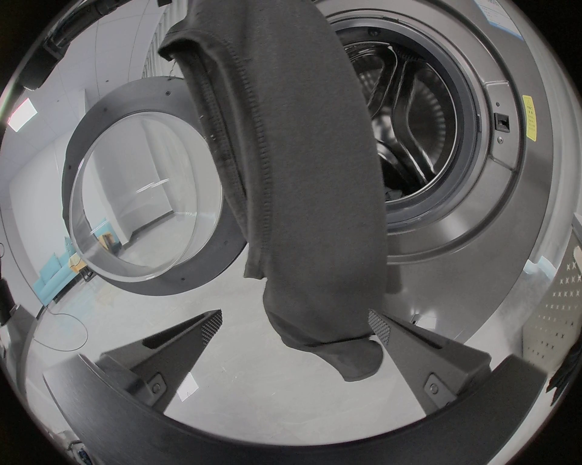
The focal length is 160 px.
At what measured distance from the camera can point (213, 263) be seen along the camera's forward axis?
1.037 ft

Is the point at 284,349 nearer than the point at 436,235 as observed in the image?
No

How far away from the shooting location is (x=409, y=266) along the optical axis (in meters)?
0.231

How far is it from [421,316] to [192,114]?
0.598 m

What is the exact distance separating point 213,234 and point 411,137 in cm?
54.8

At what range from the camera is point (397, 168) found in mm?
397

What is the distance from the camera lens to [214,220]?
288 millimetres

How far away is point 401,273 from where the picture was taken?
0.247 m

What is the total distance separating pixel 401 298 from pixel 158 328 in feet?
2.820

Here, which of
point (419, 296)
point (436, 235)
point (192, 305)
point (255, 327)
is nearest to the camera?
point (436, 235)

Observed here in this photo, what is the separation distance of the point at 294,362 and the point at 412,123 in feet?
2.308

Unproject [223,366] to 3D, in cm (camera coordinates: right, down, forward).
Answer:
(-19.5, 38.5, 34.4)

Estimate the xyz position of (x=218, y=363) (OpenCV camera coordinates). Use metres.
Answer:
(-0.213, 0.385, 0.353)

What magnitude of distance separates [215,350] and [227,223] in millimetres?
412

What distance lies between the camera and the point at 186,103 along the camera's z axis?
194 millimetres

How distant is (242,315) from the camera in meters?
0.499

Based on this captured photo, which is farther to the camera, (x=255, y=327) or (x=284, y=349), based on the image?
(x=255, y=327)

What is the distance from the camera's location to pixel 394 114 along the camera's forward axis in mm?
312

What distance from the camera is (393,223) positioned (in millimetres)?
224

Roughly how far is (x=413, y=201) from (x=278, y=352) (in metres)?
0.474

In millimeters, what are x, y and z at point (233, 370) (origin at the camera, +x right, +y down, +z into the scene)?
(-158, 380, 332)

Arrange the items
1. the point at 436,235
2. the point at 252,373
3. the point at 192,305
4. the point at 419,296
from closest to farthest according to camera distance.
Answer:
the point at 436,235 < the point at 419,296 < the point at 252,373 < the point at 192,305

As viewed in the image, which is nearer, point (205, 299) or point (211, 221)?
point (211, 221)
